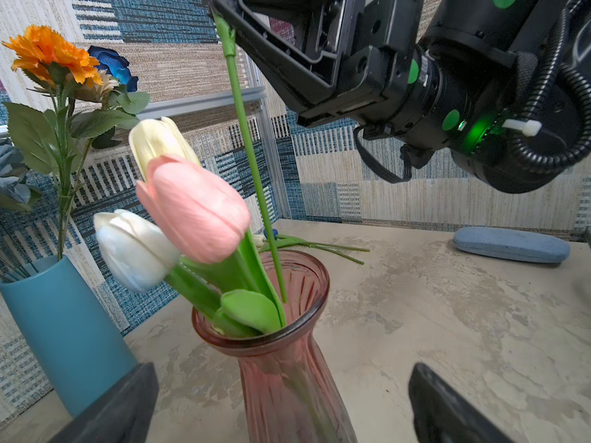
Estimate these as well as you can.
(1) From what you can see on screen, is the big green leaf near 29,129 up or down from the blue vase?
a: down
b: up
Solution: b
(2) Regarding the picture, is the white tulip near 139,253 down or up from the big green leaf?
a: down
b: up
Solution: a
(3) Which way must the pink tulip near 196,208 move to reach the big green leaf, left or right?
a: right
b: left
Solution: b
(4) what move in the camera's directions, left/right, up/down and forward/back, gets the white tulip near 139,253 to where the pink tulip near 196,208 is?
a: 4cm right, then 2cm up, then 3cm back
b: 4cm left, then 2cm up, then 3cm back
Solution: a
